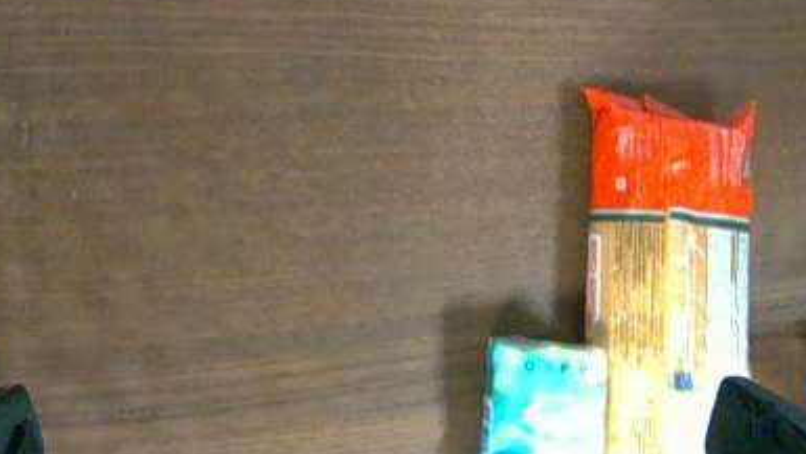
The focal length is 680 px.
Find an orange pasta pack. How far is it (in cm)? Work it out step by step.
Location: (673, 187)
Opposite edges: (587, 321), (746, 322)
Apparent size = sqrt((746 - 587)^2 + (322 - 321)^2) = 159 px
Real size: about 7.6 cm
Depth = focal length * real size / apparent size = 680 * 7.6 / 159 = 32.5 cm
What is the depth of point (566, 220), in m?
0.357
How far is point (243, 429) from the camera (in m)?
0.316
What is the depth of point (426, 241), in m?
0.342
